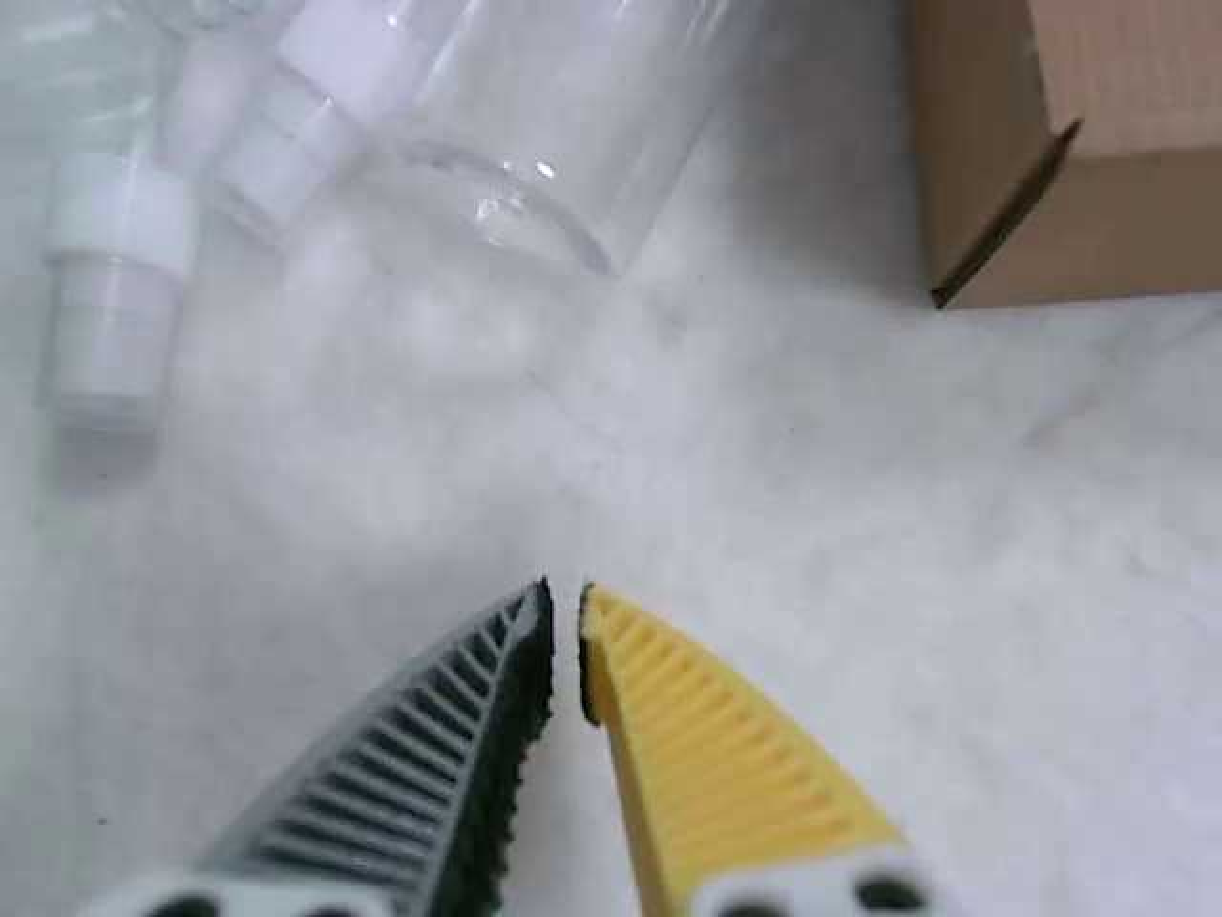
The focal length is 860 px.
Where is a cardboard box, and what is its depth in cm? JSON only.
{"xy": [1020, 186], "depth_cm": 12.4}
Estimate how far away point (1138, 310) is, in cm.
16.8
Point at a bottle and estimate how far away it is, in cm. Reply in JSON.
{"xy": [86, 67], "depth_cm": 18.9}
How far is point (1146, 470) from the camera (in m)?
0.163
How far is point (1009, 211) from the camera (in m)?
0.131
